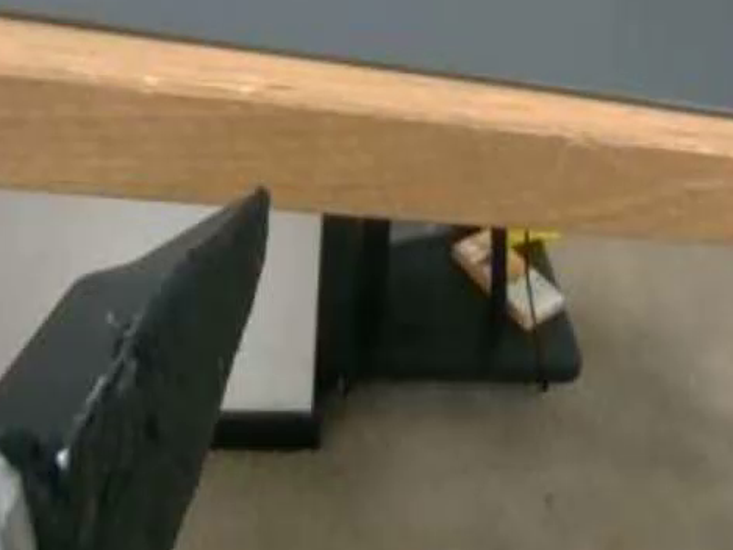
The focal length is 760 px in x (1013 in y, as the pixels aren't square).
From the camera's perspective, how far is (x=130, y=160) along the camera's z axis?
20.1 cm

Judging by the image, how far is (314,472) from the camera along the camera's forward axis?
114.3cm

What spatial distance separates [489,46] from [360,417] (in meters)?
1.02

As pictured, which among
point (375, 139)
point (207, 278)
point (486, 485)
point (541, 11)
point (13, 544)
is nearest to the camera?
point (13, 544)

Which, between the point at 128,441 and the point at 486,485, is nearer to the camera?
the point at 128,441

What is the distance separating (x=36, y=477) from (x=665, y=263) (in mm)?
1657

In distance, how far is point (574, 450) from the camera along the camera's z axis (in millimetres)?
1204

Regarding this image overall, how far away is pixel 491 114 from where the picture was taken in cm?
19.7

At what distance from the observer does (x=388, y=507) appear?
1113mm

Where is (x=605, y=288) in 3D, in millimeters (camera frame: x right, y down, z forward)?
(488, 21, 1504)

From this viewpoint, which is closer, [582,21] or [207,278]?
[207,278]

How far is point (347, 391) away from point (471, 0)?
1.04 meters

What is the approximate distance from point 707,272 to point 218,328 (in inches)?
65.29

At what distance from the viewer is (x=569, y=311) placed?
1442 millimetres

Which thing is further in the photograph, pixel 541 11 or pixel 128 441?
pixel 541 11

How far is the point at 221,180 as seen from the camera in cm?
20.4

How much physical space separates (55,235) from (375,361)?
1.554ft

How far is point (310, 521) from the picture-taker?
3.580ft

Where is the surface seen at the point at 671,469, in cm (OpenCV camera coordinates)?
(49.9, 24.1, 119.5)

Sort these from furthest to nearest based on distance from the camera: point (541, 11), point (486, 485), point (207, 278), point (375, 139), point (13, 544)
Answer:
point (486, 485), point (541, 11), point (375, 139), point (207, 278), point (13, 544)

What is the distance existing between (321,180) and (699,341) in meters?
1.39

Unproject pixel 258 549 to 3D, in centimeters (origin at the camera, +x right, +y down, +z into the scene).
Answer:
(-13.7, 27.2, 105.9)

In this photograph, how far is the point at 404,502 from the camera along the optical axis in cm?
111.8
